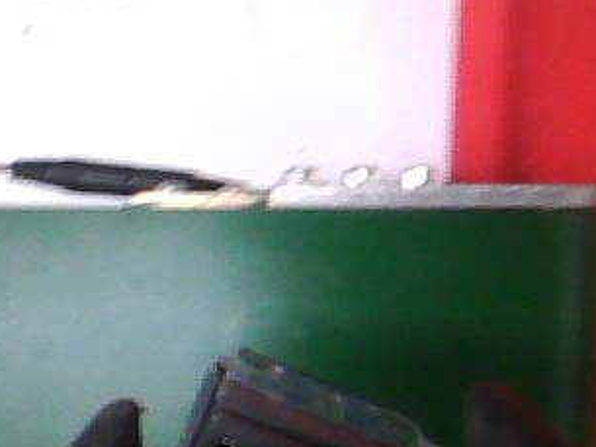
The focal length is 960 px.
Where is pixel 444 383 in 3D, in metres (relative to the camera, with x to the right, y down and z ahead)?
(0.033, 0.036, 0.219)

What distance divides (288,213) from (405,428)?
121 mm

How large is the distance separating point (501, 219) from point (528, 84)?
82 millimetres

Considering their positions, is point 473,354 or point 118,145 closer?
point 473,354

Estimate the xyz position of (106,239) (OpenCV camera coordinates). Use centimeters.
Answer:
(-4.4, 0.4, 22.1)

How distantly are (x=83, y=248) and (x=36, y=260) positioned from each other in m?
0.011

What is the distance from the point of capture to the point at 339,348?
0.720 ft

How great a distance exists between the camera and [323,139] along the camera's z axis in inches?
11.38

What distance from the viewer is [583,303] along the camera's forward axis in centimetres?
21.9

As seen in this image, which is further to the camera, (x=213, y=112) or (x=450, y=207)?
(x=213, y=112)

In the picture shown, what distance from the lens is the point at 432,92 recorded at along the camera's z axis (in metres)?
0.288

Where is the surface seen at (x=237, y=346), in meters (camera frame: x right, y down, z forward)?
(-0.014, 0.028, 0.220)

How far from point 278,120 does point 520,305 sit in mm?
104

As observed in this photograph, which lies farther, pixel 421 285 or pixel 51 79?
pixel 51 79

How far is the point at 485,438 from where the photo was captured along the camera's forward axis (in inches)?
4.57

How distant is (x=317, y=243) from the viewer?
0.722ft

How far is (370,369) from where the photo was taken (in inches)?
8.63

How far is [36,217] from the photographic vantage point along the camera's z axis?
22.1 cm

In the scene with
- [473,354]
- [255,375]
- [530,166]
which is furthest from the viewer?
[530,166]

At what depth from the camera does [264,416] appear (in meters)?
0.111

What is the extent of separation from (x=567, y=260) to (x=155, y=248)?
9.4 cm

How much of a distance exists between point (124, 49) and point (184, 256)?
0.098m

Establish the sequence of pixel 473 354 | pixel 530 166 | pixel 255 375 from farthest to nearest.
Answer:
pixel 530 166, pixel 473 354, pixel 255 375
